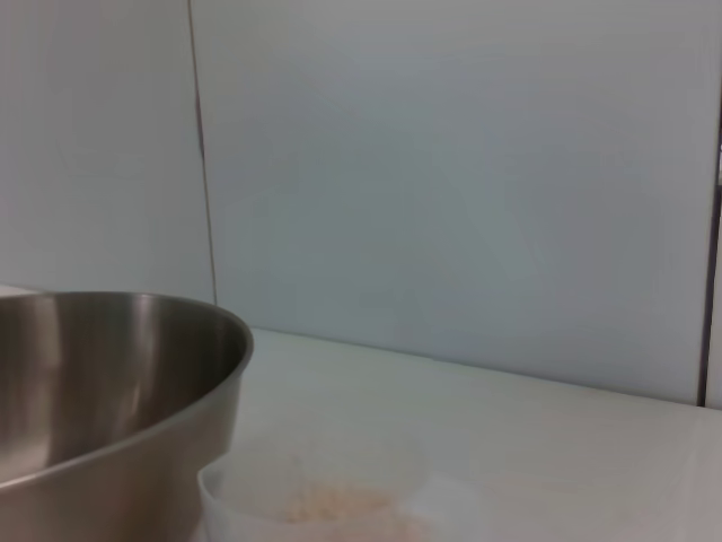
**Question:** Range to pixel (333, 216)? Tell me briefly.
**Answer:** The depth of pixel (333, 216) is 0.540 m.

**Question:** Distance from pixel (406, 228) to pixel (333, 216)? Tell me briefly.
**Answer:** As the crow flies, pixel (333, 216) to pixel (406, 228) is 0.066 m.

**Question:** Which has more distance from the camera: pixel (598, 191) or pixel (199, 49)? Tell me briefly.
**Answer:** Of pixel (199, 49) and pixel (598, 191), the one with the larger depth is pixel (199, 49).

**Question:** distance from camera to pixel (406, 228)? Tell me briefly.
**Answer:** Pixel (406, 228) sits 0.508 m from the camera.

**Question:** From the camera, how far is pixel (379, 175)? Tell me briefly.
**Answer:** Pixel (379, 175) sits 0.509 m from the camera.

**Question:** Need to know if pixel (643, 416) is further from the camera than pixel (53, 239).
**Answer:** Nope

